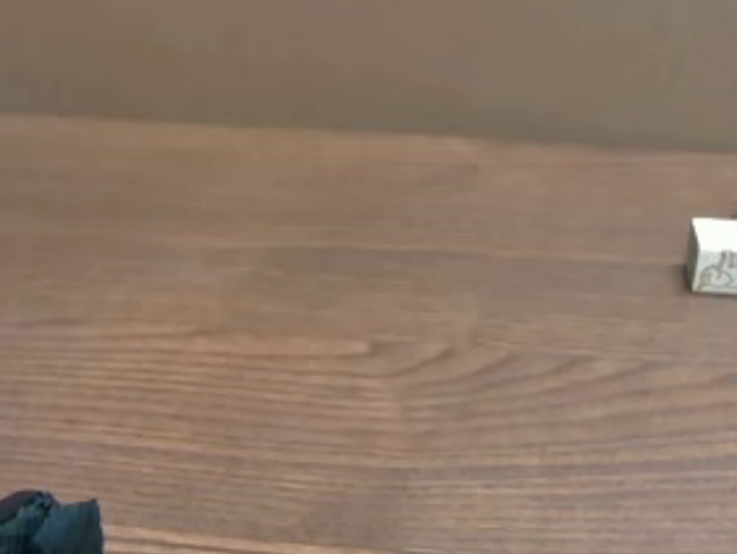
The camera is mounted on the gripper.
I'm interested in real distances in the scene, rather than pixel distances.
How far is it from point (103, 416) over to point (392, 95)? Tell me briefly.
The 3D distance between point (103, 416) and point (392, 95) comes to 33.2 centimetres.
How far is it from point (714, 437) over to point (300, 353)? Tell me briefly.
The 3D distance between point (714, 437) and point (300, 353) comes to 18.8 centimetres.
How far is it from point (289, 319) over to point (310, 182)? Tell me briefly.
The 3D distance between point (289, 319) and point (310, 182) comes to 15.1 centimetres.
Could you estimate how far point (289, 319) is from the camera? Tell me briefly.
The image puts point (289, 319) at a depth of 43.1 centimetres.
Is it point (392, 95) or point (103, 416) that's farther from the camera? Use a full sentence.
Given point (392, 95) and point (103, 416), the farther one from the lens is point (392, 95).
